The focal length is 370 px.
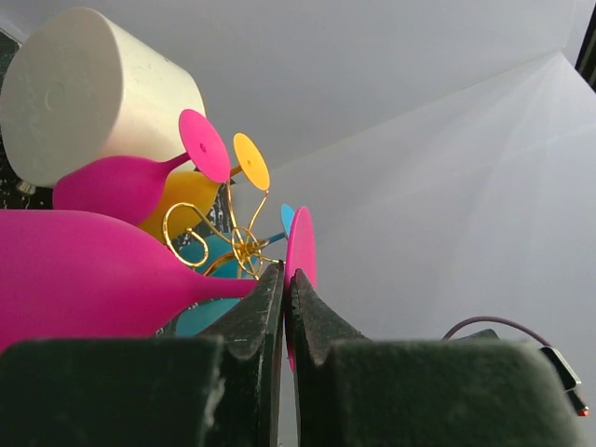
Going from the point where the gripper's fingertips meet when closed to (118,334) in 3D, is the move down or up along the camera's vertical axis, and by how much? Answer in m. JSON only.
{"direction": "down", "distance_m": 0.029}

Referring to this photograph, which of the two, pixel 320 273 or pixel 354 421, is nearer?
pixel 354 421

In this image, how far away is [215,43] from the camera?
73.1 cm

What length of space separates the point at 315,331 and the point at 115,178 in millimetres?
335

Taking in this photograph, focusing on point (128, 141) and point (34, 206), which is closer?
point (128, 141)

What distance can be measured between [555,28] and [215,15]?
2.568 ft

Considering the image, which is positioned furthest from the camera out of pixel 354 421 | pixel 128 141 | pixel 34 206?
pixel 34 206

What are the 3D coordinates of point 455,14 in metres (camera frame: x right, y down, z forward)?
(0.353, -0.454, 0.772)

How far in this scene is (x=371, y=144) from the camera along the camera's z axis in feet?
3.385

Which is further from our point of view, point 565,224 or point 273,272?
point 565,224

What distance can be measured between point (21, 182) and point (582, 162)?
41.00 inches

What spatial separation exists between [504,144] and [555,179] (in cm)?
13.8

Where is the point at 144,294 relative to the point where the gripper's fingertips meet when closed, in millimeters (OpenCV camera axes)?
(-64, 12, 13)

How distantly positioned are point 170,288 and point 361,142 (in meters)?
0.958

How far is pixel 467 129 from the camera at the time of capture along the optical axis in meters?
0.916

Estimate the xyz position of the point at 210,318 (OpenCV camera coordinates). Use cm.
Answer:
(-10.0, 11.4, 45.2)

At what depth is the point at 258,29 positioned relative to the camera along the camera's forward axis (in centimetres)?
72.3

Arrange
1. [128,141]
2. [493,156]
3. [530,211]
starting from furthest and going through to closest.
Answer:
[493,156] > [530,211] > [128,141]

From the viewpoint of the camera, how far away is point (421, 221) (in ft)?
2.915

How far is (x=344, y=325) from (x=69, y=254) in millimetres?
130

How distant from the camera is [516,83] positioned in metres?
0.902

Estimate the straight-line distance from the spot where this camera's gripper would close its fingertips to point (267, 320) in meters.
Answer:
0.062

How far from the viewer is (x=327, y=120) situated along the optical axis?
3.282ft

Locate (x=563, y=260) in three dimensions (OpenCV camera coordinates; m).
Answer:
(0.551, 0.069, 0.727)

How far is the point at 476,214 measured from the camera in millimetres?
833

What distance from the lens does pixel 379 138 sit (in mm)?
1026

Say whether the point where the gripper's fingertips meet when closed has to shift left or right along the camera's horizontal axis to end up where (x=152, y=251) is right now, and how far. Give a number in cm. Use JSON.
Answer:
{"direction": "left", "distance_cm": 6.5}
